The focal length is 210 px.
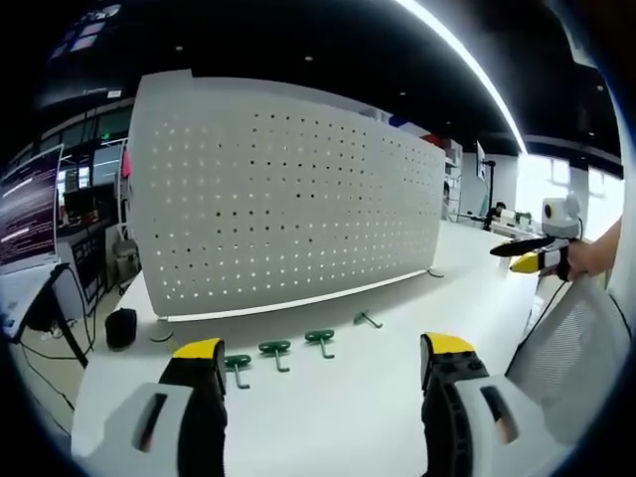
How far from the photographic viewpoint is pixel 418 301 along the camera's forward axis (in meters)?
0.414

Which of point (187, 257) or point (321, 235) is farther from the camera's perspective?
point (321, 235)

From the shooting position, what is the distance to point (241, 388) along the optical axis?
0.192 metres

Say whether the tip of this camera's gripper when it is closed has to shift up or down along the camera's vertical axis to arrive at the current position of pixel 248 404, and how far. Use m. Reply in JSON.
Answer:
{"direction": "down", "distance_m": 0.130}

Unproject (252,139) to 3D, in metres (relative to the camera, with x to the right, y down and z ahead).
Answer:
(-0.102, -0.154, 0.277)

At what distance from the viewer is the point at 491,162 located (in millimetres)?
1554

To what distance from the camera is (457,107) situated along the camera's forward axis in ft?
8.448

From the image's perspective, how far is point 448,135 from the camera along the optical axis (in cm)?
378.0

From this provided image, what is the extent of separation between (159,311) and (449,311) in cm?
55.7

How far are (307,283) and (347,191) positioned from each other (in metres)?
0.187

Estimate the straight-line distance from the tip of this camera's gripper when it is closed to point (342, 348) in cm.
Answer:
19.1

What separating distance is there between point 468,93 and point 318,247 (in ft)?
12.245

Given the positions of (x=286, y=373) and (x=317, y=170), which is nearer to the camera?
(x=286, y=373)

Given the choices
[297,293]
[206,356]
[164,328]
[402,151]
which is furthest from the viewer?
[402,151]

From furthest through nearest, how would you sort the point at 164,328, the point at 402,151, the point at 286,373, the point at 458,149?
the point at 458,149 > the point at 402,151 > the point at 164,328 > the point at 286,373

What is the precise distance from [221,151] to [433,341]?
32.3 cm

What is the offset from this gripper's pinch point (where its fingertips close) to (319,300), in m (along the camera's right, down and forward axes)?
(-0.001, 0.067, 0.289)

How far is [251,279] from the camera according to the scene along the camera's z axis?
1.104 ft

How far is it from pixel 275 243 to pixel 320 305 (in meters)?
0.150

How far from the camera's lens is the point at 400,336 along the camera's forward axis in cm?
30.4

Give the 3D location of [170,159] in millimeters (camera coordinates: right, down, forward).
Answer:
(-215, -119, 226)

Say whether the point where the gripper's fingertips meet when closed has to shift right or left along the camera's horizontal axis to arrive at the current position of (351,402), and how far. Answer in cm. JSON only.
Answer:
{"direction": "right", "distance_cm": 3.7}

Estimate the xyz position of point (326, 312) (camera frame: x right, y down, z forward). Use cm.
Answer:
(1.0, 12.9, 37.2)

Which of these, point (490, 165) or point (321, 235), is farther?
point (490, 165)

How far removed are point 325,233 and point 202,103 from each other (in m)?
0.305

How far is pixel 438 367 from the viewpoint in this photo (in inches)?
2.59

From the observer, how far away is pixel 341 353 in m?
0.270
